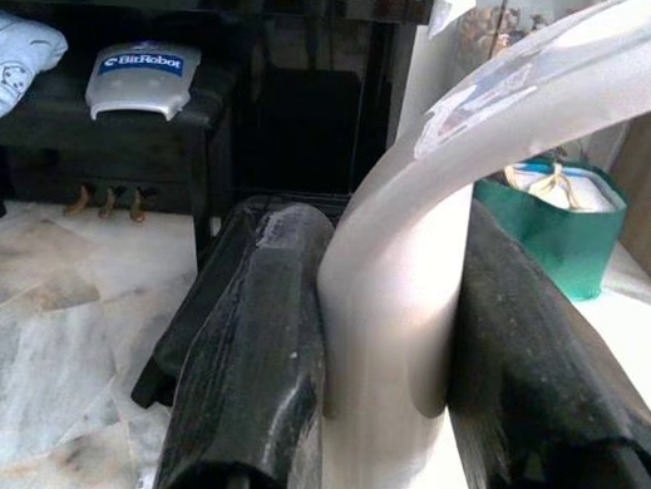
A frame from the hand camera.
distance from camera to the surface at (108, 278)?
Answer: The camera is 111.4 cm from the surface at (108, 278).
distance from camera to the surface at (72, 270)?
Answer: The camera is 112.5 cm from the surface at (72, 270).
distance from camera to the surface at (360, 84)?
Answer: The camera is 104.2 cm from the surface at (360, 84).
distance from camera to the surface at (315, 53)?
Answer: The camera is 100.8 cm from the surface at (315, 53).
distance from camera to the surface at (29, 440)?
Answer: The camera is 80.9 cm from the surface at (29, 440).
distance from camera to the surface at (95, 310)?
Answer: The camera is 103.7 cm from the surface at (95, 310).
